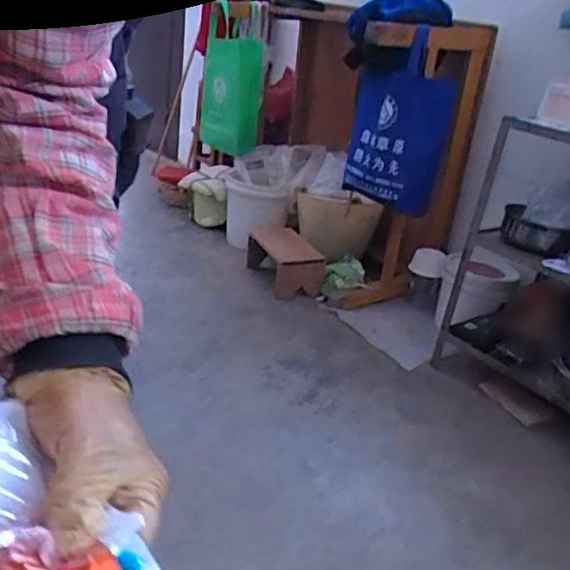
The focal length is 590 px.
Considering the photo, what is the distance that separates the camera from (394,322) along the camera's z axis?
5.857 feet

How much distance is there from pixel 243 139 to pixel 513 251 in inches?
40.49

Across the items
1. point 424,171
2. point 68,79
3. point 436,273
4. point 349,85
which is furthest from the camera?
point 349,85

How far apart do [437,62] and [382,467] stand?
111.6cm

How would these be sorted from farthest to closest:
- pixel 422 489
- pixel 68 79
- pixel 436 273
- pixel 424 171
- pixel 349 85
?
1. pixel 349 85
2. pixel 436 273
3. pixel 424 171
4. pixel 422 489
5. pixel 68 79

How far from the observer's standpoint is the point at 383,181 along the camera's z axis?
167.6 centimetres

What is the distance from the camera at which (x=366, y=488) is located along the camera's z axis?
3.777ft

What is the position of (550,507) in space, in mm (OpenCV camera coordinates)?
(541, 454, 1206)

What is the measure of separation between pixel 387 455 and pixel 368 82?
3.337 feet

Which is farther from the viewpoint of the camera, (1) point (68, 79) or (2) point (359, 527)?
(2) point (359, 527)

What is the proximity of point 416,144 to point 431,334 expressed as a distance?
52.6 cm

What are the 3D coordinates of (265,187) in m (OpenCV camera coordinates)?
(-0.067, -0.340, 2.056)

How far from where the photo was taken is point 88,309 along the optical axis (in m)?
0.336

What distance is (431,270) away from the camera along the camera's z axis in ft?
6.088

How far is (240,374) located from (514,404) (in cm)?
67.8

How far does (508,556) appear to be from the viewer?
105.8 cm

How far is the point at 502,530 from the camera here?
111.4 centimetres

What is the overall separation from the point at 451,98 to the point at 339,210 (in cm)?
54.4

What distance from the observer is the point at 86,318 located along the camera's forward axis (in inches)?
12.98

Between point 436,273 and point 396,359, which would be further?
point 436,273

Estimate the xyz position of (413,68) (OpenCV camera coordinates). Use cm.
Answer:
(33.5, -56.3, 154.2)

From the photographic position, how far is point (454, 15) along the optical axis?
1725mm

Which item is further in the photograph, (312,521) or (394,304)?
(394,304)
